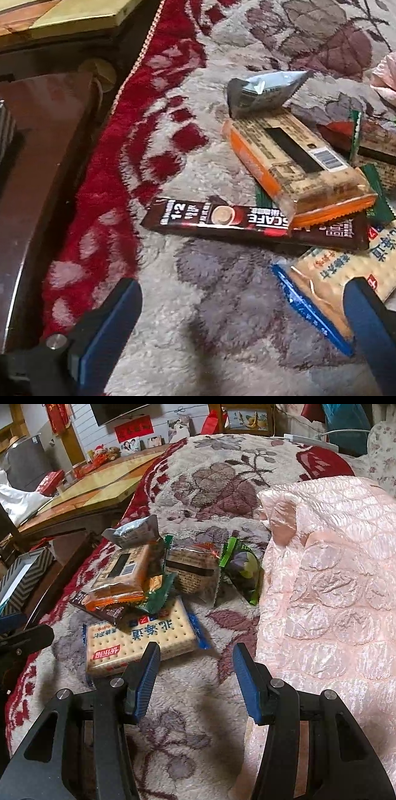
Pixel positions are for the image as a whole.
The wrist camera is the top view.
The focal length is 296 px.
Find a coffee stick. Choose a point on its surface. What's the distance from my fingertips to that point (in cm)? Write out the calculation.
Where the fingertips would meet: pixel (241, 278), depth ≈ 13.1 cm
Coffee stick: pixel (245, 221), depth ≈ 18.3 cm
Forward = object depth - fingertip depth = 18.3 - 13.1 = 5.2 cm
Right of the fingertips ≈ 0.3 cm
Down from the fingertips ≈ -2.2 cm
Total distance = sqrt(forward^2 + right^2 + down^2) = sqrt(5.2^2 + 0.3^2 + (-2.2)^2) = 5.7 cm
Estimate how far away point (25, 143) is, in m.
0.21
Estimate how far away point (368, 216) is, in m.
0.18
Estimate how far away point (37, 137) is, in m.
0.22
